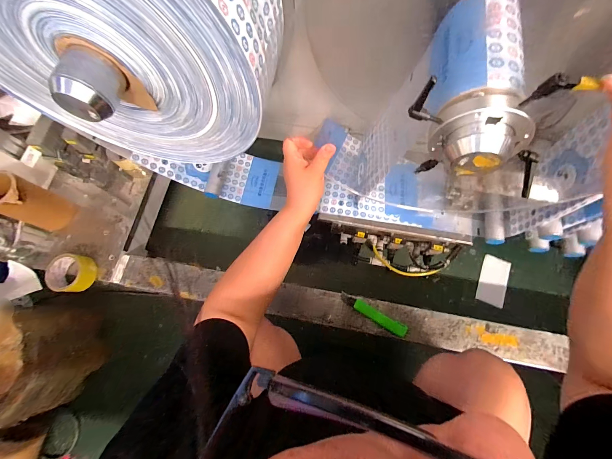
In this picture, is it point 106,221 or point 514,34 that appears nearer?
point 514,34

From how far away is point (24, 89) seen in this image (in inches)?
17.17

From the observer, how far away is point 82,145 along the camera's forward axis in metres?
0.688

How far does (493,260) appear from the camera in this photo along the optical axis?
35.21 inches

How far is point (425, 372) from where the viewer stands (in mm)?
493

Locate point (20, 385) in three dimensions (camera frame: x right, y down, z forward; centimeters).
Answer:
(-56.7, 30.9, 53.6)

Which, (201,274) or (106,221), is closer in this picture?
(201,274)

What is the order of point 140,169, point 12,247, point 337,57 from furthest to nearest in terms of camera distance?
1. point 140,169
2. point 12,247
3. point 337,57

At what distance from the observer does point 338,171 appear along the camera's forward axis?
2.393 feet

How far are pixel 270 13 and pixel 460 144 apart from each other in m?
0.305

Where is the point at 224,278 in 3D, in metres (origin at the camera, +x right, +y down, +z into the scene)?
(-0.125, 0.076, 0.415)

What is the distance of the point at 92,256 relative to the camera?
0.673 m

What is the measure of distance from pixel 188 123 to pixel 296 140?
19.6 cm

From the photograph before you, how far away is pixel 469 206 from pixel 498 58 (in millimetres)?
437

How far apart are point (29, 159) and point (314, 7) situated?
0.763m

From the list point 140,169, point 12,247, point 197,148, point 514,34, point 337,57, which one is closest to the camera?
point 514,34

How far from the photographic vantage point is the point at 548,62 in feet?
1.507

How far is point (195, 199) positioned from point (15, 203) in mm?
417

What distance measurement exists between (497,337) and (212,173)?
2.641 feet

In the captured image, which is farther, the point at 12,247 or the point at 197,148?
the point at 12,247

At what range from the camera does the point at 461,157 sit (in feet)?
1.041

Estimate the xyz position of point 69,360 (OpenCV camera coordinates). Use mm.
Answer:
(-548, 304, 625)

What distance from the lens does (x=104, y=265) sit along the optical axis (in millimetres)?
668
